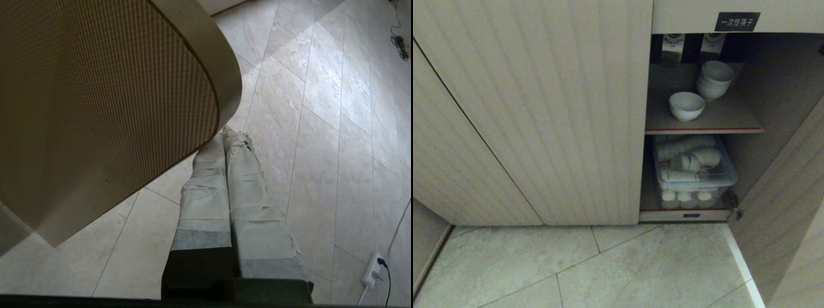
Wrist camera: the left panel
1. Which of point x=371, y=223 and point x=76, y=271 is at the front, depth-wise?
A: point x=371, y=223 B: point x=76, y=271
B
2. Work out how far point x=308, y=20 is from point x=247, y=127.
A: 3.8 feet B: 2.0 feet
A
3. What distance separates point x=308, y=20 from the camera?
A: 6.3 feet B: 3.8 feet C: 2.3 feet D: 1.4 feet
A
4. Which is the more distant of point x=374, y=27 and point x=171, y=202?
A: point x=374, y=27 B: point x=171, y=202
A
